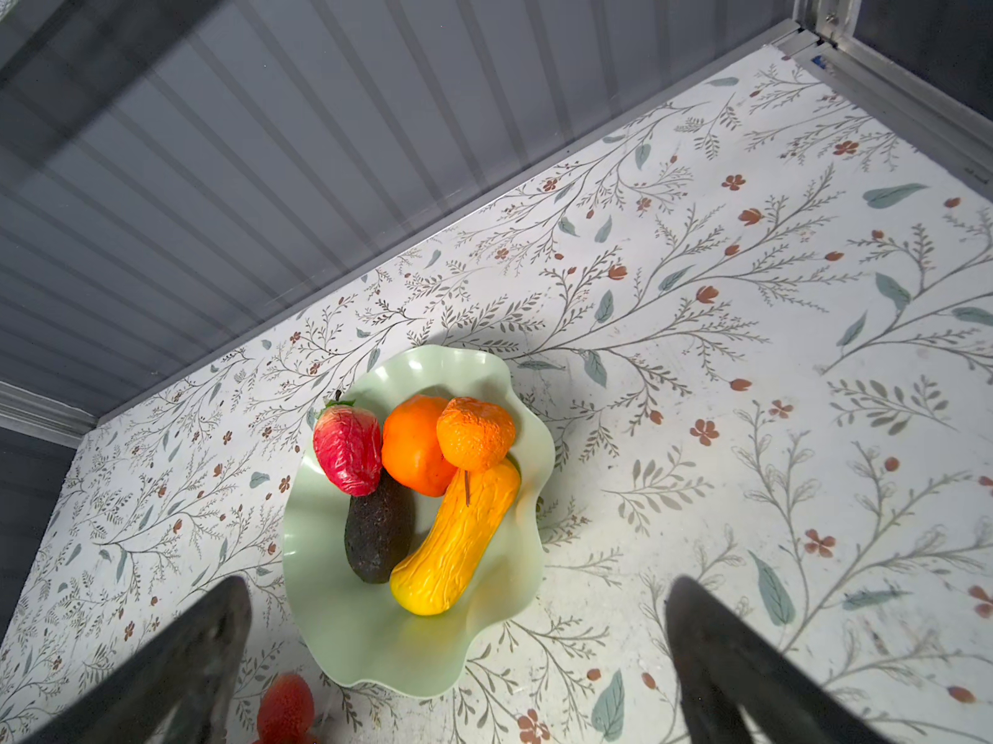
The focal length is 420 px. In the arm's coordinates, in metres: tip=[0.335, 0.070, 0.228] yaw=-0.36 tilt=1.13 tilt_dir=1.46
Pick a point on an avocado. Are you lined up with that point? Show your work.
Avocado: at (379, 525)
Where the gripper would land if lowered straight down: (619, 640)
Offset right in the picture ≈ -0.151 m
Offset up in the picture ≈ 0.070 m
Picture right, in the arm's axes = (cos(yaw), sin(yaw)) = (cos(-0.36), sin(-0.36)) = (0.936, -0.352)
Picture up, in the arm's axes = (-sin(yaw), cos(yaw)) = (0.352, 0.936)
Move = offset right × picture right + offset up × picture up = -0.151 × (0.936, -0.352) + 0.070 × (0.352, 0.936) = (-0.117, 0.119) m
Target = tip + move = (0.335, 0.070) + (-0.117, 0.119) = (0.218, 0.189) m
Length of the move = √((-0.117)² + 0.119²) = 0.167 m
Lined up (within 0.02 m)? 0.167 ≥ 0.02, so no
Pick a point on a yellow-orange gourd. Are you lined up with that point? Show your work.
Yellow-orange gourd: at (429, 580)
Where the gripper would land if lowered straight down: (619, 640)
Offset right in the picture ≈ -0.110 m
Offset up in the picture ≈ 0.033 m
Picture right, in the arm's axes = (cos(yaw), sin(yaw)) = (cos(-0.36), sin(-0.36)) = (0.936, -0.352)
Picture up, in the arm's axes = (-sin(yaw), cos(yaw)) = (0.352, 0.936)
Move = offset right × picture right + offset up × picture up = -0.110 × (0.936, -0.352) + 0.033 × (0.352, 0.936) = (-0.091, 0.070) m
Target = tip + move = (0.335, 0.070) + (-0.091, 0.070) = (0.244, 0.140) m
Length of the move = √((-0.091)² + 0.070²) = 0.115 m
Lined up (within 0.02 m)? 0.115 ≥ 0.02, so no
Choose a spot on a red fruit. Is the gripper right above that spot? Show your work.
Red fruit: at (288, 706)
Where the gripper would land if lowered straight down: (619, 640)
Offset right in the picture ≈ -0.219 m
Offset up in the picture ≈ -0.032 m
Picture right, in the arm's axes = (cos(yaw), sin(yaw)) = (cos(-0.36), sin(-0.36)) = (0.936, -0.352)
Picture up, in the arm's axes = (-sin(yaw), cos(yaw)) = (0.352, 0.936)
Move = offset right × picture right + offset up × picture up = -0.219 × (0.936, -0.352) + (-0.032) × (0.352, 0.936) = (-0.216, 0.047) m
Target = tip + move = (0.335, 0.070) + (-0.216, 0.047) = (0.119, 0.117) m
Length of the move = √((-0.216)² + 0.047²) = 0.221 m
Lined up (within 0.02 m)? 0.221 ≥ 0.02, so no
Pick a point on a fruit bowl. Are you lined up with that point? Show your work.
Fruit bowl: at (367, 639)
Where the gripper would land if lowered straight down: (619, 640)
Offset right in the picture ≈ -0.162 m
Offset up in the picture ≈ 0.003 m
Picture right, in the arm's axes = (cos(yaw), sin(yaw)) = (cos(-0.36), sin(-0.36)) = (0.936, -0.352)
Picture up, in the arm's axes = (-sin(yaw), cos(yaw)) = (0.352, 0.936)
Move = offset right × picture right + offset up × picture up = -0.162 × (0.936, -0.352) + 0.003 × (0.352, 0.936) = (-0.151, 0.060) m
Target = tip + move = (0.335, 0.070) + (-0.151, 0.060) = (0.184, 0.130) m
Length of the move = √((-0.151)² + 0.060²) = 0.162 m
Lined up (within 0.02 m)? 0.162 ≥ 0.02, so no
